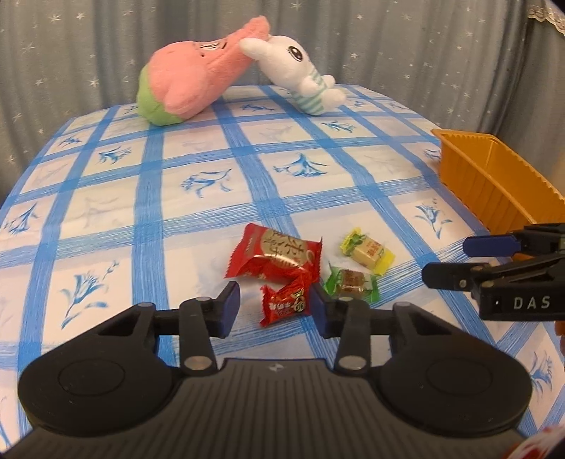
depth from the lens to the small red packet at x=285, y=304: Approx. 16.2 centimeters.
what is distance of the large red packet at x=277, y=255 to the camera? Approx. 17.8 centimeters.
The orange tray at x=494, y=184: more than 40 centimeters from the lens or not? Nope.
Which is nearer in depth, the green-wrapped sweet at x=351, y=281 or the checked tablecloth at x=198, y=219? The green-wrapped sweet.
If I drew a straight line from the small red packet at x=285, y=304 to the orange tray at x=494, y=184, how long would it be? Approx. 25.5 centimeters.
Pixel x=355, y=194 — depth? Approx. 27.6 centimeters.
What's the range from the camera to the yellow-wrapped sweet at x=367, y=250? Approx. 20.8 centimeters.
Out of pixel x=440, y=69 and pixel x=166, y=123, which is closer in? Pixel x=166, y=123.
